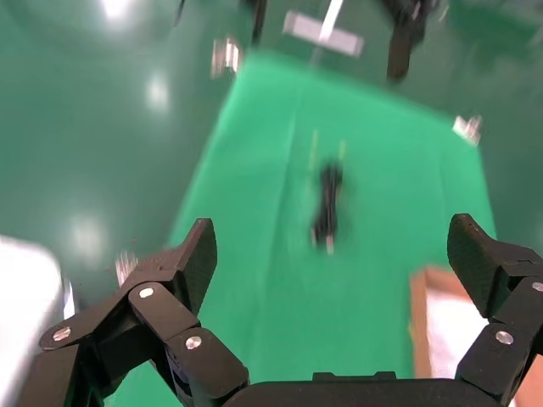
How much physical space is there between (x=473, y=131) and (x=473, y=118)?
0.176 ft

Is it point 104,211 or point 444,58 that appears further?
point 444,58

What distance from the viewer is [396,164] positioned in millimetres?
752

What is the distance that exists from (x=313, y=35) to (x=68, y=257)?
2.561ft

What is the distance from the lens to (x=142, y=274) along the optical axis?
0.113 m

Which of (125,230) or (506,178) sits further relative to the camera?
(506,178)

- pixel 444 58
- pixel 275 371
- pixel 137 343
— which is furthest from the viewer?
pixel 444 58

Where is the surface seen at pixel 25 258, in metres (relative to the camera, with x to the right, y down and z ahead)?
(-0.306, 0.069, 0.492)

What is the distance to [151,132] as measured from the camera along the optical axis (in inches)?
25.71

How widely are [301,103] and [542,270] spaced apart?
2.386 feet

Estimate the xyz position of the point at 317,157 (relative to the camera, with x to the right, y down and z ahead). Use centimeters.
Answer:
(9.1, -8.9, 71.1)

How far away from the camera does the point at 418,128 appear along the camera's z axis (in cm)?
84.3

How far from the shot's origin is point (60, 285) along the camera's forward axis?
0.483m

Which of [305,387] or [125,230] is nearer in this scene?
[305,387]

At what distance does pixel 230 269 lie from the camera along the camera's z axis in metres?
0.543

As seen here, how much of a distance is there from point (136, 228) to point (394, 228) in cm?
42.9

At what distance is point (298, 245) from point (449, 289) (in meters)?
0.269

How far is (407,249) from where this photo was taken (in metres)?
0.633

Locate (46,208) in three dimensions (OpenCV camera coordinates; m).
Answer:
(-0.307, 0.007, 0.536)

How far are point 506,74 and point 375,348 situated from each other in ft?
3.581

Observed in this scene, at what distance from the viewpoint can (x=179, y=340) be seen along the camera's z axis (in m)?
0.085

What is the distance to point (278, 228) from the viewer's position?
1.973 ft

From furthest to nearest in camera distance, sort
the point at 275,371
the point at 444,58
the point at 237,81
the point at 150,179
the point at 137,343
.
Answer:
the point at 444,58 → the point at 237,81 → the point at 150,179 → the point at 275,371 → the point at 137,343
